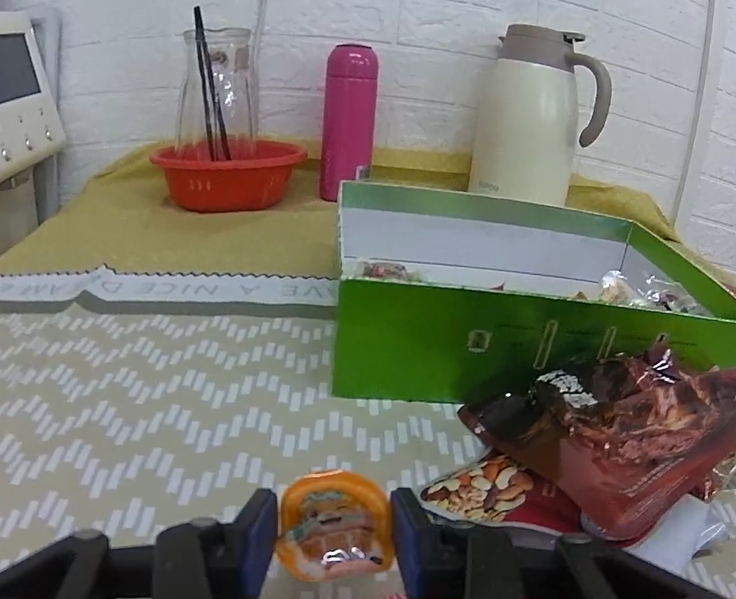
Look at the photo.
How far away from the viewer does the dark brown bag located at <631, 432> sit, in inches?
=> The depth is 7.3 in.
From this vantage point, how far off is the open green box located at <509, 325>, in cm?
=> It's 26.7 cm away.
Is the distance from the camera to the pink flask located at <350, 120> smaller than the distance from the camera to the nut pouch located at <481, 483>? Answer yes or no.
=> no
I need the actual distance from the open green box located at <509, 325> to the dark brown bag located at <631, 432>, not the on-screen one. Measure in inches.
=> About 3.7 in.
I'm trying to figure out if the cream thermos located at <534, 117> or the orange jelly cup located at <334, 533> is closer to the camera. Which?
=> Closer: the orange jelly cup
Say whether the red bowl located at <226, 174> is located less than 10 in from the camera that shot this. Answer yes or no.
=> no
